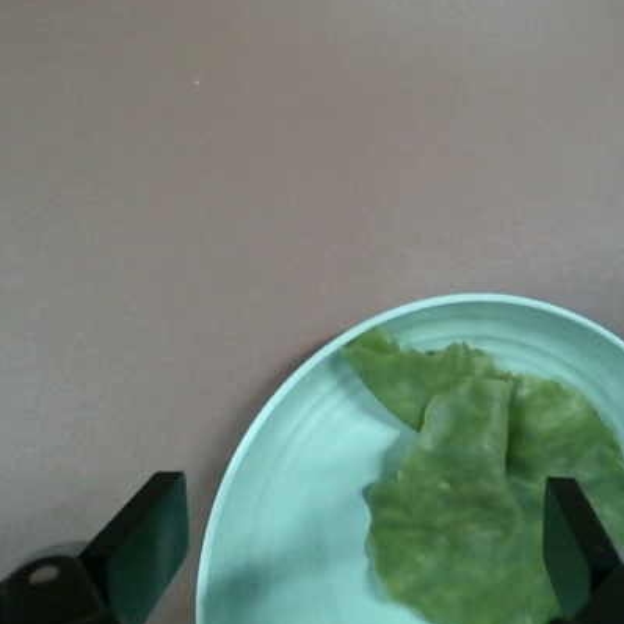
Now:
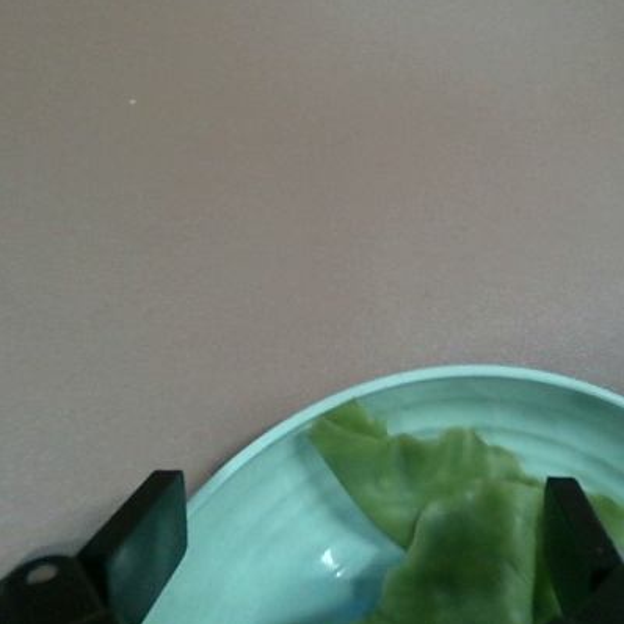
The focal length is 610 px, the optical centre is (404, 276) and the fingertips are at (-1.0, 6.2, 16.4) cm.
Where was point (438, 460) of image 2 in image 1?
[439, 368]
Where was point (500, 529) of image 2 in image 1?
[484, 412]
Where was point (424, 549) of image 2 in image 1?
[429, 432]
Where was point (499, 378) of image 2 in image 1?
[492, 303]
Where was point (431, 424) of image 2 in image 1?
[435, 334]
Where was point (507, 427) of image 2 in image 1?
[492, 335]
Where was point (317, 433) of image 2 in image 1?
[349, 350]
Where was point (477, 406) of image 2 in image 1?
[471, 320]
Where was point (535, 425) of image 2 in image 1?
[514, 334]
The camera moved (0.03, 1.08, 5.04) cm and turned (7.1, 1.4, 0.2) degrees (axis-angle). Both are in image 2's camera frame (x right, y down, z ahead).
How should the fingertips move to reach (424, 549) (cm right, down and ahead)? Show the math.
Same point in image 1: (429, 432)
Lens distortion: small
Without the rotation = (429, 432) rotated by (-7.1, -1.4, -0.2) degrees = (415, 515)
Shift in y = 515 - 549 = -34 px
Pixels from centre = 515 - 276 = 239 px
Depth = (focal length · move down - pixels from centre · move ahead) / shift = (610 · 1.08 - 239 · 5.04) / (-34) = (658.8 - 1204.56) / (-34) = -545.76 / (-34) = 16.1 cm
Right of the camera = (x - centre x) · depth / focal length = (424 - 404) · 16.1 / 610 = 0.5 cm
Down from the camera = (y - centre y) · depth / focal length = (549 - 276) · 16.1 / 610 = 7.2 cm
Offset = (right, down, depth) - fingertips = (0.5, 7.2, 16.1) - (-1.0, 6.2, 16.4) = (1.5, 1.0, -0.3) cm
Is that point where the fingertips would close? yes
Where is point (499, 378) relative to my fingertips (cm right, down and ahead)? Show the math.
Same point in image 1: (492, 303)
Lens distortion: small
Without the rotation = (492, 303) rotated by (-7.1, -1.4, -0.2) degrees = (478, 379)
Shift in x = 478 - 499 = -21 px
Pixels from centre = 478 - 404 = 74 px
Depth = (focal length · move right - pixels from centre · move ahead) / shift = (610 · 0.03 - 74 · 5.04) / (-21) = (18.3 - 372.96) / (-21) = -354.66 / (-21) = 16.9 cm
Right of the camera = (x - centre x) · depth / focal length = (499 - 404) · 16.9 / 610 = 2.6 cm
Down from the camera = (y - centre y) · depth / focal length = (378 - 276) · 16.9 / 610 = 2.8 cm
Offset = (right, down, depth) - fingertips = (2.6, 2.8, 16.9) - (-1.0, 6.2, 16.4) = (3.6, -3.4, 0.5) cm
Is that point where the fingertips would close? no
